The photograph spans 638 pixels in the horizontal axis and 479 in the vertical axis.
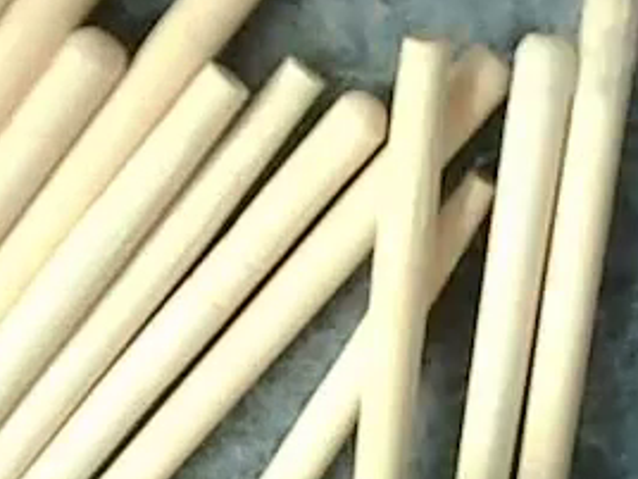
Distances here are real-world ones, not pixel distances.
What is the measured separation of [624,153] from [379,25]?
0.03m

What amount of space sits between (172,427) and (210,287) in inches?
0.69

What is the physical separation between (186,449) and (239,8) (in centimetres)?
4.8

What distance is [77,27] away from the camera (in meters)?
0.11

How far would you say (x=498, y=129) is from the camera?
10.8 centimetres

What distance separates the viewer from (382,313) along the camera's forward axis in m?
0.11

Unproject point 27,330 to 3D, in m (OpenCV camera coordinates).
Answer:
(-0.030, 0.010, 0.117)

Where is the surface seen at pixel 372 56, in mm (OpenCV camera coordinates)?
(5, -18, 107)

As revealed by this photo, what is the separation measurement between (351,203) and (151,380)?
0.03 meters

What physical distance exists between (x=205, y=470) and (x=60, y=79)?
4.6cm

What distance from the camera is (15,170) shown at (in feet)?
0.36

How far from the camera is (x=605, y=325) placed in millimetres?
113

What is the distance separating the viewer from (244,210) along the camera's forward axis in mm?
114

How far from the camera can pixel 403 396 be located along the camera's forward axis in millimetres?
113

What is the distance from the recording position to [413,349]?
11.2cm

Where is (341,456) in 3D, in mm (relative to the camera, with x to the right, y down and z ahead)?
(2, 25, 123)

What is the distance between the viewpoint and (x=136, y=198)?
110 mm

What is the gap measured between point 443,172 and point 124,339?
3.8 cm
